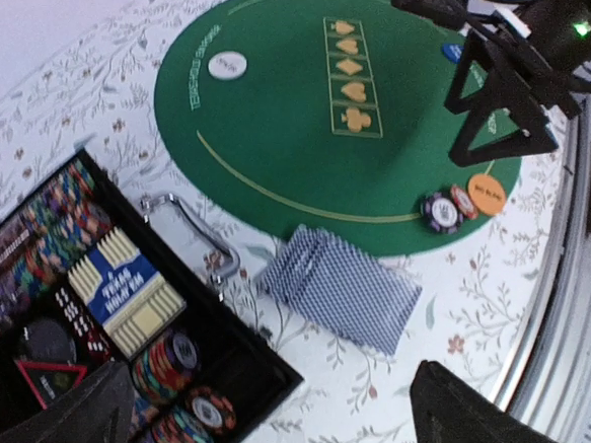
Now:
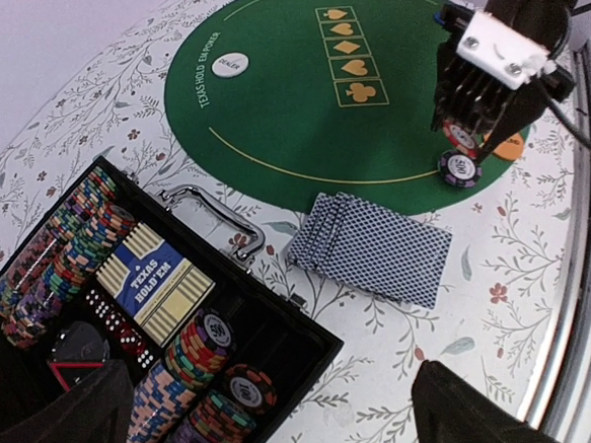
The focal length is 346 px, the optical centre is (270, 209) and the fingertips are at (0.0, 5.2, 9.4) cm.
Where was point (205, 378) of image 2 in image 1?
[169, 397]
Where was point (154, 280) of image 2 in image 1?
[126, 291]
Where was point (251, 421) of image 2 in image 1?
[210, 441]
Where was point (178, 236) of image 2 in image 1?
[154, 250]
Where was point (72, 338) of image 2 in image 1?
[39, 336]
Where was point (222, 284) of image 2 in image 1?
[193, 306]
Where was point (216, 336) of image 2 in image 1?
[183, 357]
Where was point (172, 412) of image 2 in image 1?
[136, 426]
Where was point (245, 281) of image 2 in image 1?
[217, 308]
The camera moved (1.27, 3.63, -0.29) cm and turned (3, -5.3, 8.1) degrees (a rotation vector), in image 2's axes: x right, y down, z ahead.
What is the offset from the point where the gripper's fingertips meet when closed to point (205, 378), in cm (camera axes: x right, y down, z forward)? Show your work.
In image 1: (169, 397)
Lens distortion: too large to triangulate
Depth ≈ 21.5 cm
Right of the camera ≈ -4.5 cm
Down from the camera ≈ 11.6 cm
Offset = (right, down, depth) - fingertips = (-4.5, 11.6, 21.5) - (0.0, 5.2, 9.4) = (-4.5, 6.4, 12.1) cm
Between the fingers? no
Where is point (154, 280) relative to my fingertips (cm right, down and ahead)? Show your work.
In image 1: (126, 291)
Lens distortion: too large to triangulate
Depth ≈ 26.1 cm
Right of the camera ≈ -9.3 cm
Down from the camera ≈ 5.6 cm
Offset = (right, down, depth) - fingertips = (-9.3, 5.6, 26.1) - (0.0, 5.2, 9.4) = (-9.3, 0.4, 16.7) cm
Between the fingers? no
